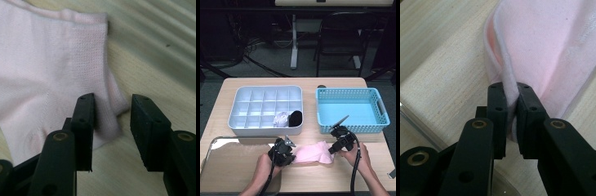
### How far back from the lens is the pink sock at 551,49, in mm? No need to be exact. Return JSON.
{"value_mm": 111}

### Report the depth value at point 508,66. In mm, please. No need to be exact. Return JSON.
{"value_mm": 97}

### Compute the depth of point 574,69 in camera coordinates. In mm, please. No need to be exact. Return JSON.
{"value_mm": 107}

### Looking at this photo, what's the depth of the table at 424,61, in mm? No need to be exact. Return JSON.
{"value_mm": 117}

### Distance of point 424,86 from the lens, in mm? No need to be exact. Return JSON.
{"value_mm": 113}

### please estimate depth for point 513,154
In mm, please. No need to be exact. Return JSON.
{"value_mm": 109}

